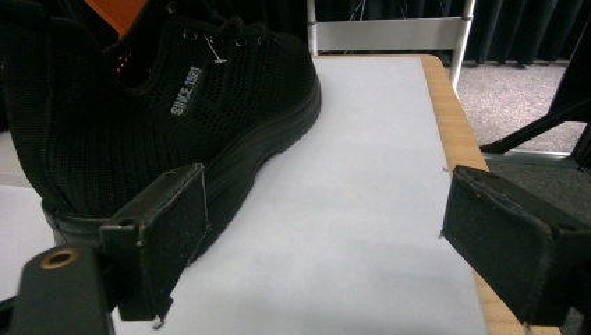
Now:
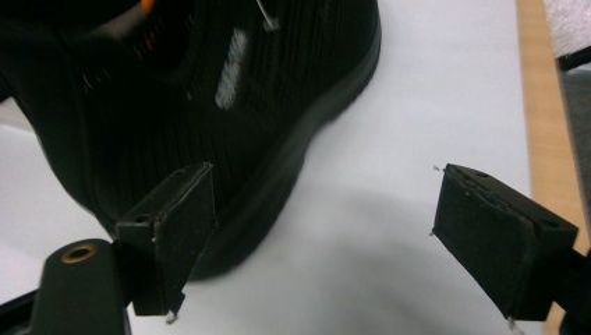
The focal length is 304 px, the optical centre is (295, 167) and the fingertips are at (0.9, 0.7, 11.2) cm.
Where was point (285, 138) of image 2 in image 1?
[232, 148]
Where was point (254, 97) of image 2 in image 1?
[205, 112]
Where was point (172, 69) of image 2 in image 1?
[135, 87]
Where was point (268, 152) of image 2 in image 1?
[217, 156]
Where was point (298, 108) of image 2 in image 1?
[245, 126]
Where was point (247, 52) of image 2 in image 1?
[201, 80]
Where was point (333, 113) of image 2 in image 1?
[280, 146]
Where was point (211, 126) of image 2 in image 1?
[165, 131]
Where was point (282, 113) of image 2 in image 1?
[230, 127]
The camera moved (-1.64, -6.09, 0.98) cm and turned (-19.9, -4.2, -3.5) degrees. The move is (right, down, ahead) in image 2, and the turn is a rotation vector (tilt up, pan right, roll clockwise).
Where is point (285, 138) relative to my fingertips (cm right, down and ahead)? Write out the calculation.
Match in image 1: (232, 148)
Lens distortion: small
Without the rotation = (232, 148) rotated by (19.9, 4.2, 3.5) degrees = (255, 32)
Parallax in y = 32 - 138 = -106 px
Pixels from centre = 32 - 167 = -135 px
Depth = (focal length · move down - pixels from centre · move ahead) / parallax = (304 · (-6.09) - (-135) · 0.98) / (-106) = (-1851.36 - (-132.3)) / (-106) = -1719.06 / (-106) = 16.2 cm
Right of the camera = (x - centre x) · depth / focal length = (285 - 295) · 16.2 / 304 = -0.5 cm
Down from the camera = (y - centre y) · depth / focal length = (138 - 167) · 16.2 / 304 = -1.5 cm
From the fingertips = (right, down, depth) - fingertips = (-0.5, -1.5, 16.2) - (0.9, 0.7, 11.2) = (-1.4, -2.2, 5.0) cm
If I closed now, would that point be between the fingertips? no
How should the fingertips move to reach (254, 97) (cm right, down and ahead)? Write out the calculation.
Match in image 1: (205, 112)
Lens distortion: small
Without the rotation = (205, 112) rotated by (19.9, 4.2, 3.5) degrees = (226, -13)
Parallax in y = -13 - 97 = -110 px
Pixels from centre = -13 - 167 = -180 px
Depth = (focal length · move down - pixels from centre · move ahead) / parallax = (304 · (-6.09) - (-180) · 0.98) / (-110) = (-1851.36 - (-176.4)) / (-110) = -1674.96 / (-110) = 15.2 cm
Right of the camera = (x - centre x) · depth / focal length = (254 - 295) · 15.2 / 304 = -2.0 cm
Down from the camera = (y - centre y) · depth / focal length = (97 - 167) · 15.2 / 304 = -3.5 cm
From the fingertips = (right, down, depth) - fingertips = (-2.0, -3.5, 15.2) - (0.9, 0.7, 11.2) = (-2.9, -4.2, 4.0) cm
If I closed now, would that point be between the fingertips? no
